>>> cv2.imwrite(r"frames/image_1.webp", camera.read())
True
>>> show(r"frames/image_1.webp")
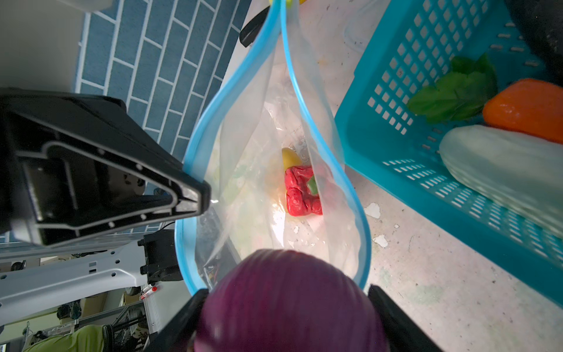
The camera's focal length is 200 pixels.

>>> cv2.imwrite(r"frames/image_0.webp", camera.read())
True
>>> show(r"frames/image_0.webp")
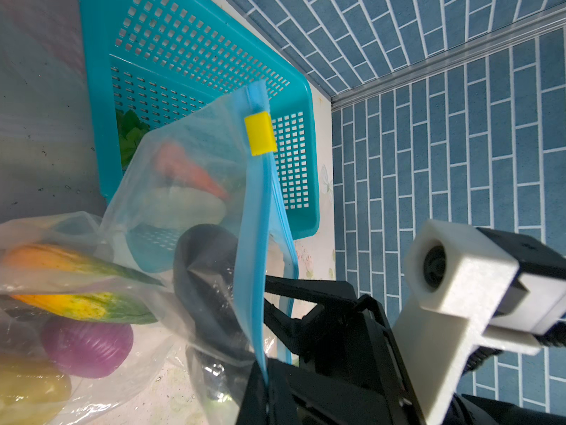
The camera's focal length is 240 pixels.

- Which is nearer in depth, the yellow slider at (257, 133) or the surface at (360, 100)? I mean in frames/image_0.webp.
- the yellow slider at (257, 133)
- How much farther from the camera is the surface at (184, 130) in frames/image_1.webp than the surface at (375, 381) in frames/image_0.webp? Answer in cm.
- 47.5 cm
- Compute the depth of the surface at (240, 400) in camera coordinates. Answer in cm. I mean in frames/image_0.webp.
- 10.3 cm
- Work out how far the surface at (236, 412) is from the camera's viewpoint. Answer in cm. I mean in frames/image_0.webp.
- 11.2 cm
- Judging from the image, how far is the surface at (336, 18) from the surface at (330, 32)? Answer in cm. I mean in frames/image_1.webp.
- 1.9 cm
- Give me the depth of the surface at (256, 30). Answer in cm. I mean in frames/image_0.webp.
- 52.4 cm
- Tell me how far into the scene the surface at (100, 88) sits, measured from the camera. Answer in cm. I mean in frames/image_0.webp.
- 17.8 cm
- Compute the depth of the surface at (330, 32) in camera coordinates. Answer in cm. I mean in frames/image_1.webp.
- 31.6 cm
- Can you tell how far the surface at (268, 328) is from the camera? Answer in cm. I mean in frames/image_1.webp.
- 6.0 cm
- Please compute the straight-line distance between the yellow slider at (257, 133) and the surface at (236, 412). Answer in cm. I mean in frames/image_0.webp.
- 12.5 cm
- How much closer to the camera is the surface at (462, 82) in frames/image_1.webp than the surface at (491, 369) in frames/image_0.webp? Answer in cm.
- 43.3 cm
